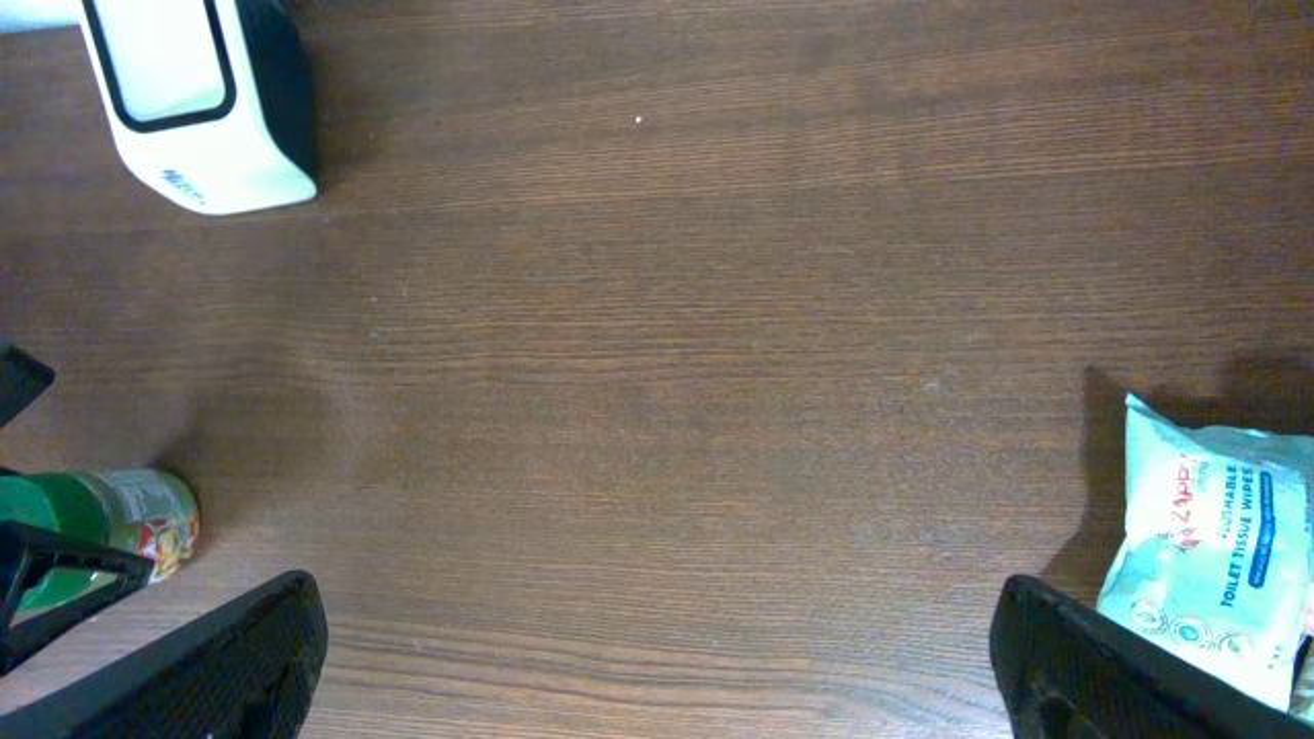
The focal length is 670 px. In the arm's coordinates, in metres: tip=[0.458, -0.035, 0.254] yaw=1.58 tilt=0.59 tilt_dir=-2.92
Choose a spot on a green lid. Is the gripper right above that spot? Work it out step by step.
Green lid: at (48, 501)
Where the gripper would land: (722, 507)
Offset right in the image ≈ -0.313 m
Offset up in the image ≈ 0.002 m
Image right, in the arm's axes = (cos(yaw), sin(yaw)) = (cos(1.58), sin(1.58)) = (-0.009, 1.000)
Image up, in the arm's axes = (-sin(yaw), cos(yaw)) = (-1.000, -0.009)
Move = offset right × image right + offset up × image up = -0.313 × (-0.009, 1.000) + 0.002 × (-1.000, -0.009) = (0.001, -0.313) m
Goal = tip + move = (0.458, -0.035) + (0.001, -0.313) = (0.459, -0.348) m
Distance to move = √(0.001² + (-0.313)²) = 0.313 m
Lined up (within 0.02 m)? 0.313 ≥ 0.02, so no
